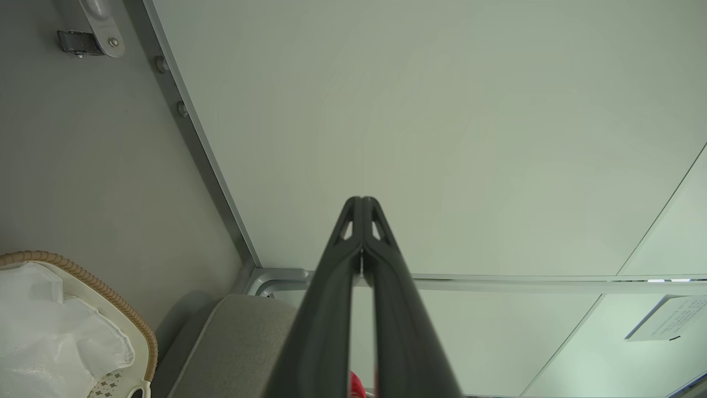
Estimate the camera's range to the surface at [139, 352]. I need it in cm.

39.4

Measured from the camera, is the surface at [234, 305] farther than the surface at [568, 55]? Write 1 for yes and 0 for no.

1

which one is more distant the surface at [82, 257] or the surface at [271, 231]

surface at [271, 231]

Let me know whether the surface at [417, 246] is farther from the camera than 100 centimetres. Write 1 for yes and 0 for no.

0

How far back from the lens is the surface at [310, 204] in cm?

72.3

